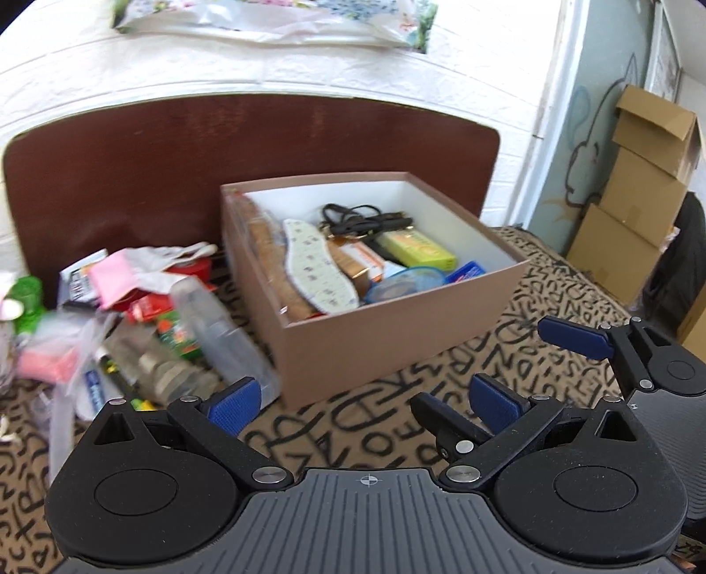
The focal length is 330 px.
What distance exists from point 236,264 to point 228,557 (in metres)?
0.349

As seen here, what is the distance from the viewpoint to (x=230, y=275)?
0.416 meters

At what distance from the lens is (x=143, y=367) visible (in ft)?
0.874

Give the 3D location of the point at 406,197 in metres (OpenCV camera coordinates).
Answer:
(0.066, -0.171, 0.528)

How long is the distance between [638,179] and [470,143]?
86.5 cm

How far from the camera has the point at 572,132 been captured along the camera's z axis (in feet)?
2.548

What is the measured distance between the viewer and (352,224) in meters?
0.452

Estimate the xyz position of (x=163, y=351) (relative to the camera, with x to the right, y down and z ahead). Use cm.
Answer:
(-20.6, 5.1, 28.5)

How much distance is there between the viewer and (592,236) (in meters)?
1.078

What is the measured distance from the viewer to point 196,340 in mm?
292

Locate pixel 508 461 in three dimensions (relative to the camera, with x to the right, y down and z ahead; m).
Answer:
(0.032, 0.037, 0.064)

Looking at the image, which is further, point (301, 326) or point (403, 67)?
point (403, 67)

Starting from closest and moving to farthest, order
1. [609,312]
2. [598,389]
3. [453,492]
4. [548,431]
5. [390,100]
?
[453,492], [548,431], [598,389], [390,100], [609,312]

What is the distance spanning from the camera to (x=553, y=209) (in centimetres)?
96.6

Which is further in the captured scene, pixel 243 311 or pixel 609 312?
pixel 609 312

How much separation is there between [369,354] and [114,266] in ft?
1.023

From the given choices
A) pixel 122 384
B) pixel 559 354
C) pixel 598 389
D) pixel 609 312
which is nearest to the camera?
pixel 122 384

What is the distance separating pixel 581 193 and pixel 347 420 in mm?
1243

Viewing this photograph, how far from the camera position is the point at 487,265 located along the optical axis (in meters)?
0.419

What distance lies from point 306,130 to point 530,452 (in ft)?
1.473

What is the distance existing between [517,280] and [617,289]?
1.069 meters

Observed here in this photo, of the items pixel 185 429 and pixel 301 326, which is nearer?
pixel 185 429

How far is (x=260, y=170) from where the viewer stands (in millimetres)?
408
